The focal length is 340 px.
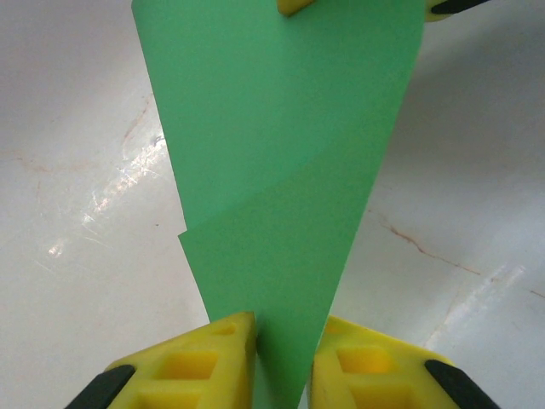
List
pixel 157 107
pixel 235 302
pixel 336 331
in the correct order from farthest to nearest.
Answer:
pixel 157 107 > pixel 235 302 > pixel 336 331

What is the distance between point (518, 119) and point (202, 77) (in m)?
0.113

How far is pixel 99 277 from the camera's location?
0.408ft

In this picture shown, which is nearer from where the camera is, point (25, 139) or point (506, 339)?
point (506, 339)

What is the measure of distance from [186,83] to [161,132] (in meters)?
0.021

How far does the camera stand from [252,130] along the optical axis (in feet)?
0.382

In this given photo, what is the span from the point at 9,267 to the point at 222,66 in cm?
11.3

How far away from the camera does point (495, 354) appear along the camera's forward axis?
0.348ft

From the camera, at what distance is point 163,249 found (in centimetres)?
12.3

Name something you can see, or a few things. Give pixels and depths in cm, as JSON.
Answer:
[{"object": "paper", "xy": [281, 153], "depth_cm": 11.0}]

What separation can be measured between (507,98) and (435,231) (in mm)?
53

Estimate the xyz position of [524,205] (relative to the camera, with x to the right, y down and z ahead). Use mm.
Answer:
(84, 1, 111)

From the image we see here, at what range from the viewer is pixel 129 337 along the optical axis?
120 mm

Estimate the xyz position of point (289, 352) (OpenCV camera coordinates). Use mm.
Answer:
(4, 35, 79)

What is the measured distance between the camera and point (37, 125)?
0.135 metres

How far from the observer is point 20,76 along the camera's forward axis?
0.457ft

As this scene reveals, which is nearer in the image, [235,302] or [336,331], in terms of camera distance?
[336,331]

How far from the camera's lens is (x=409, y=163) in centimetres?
11.7
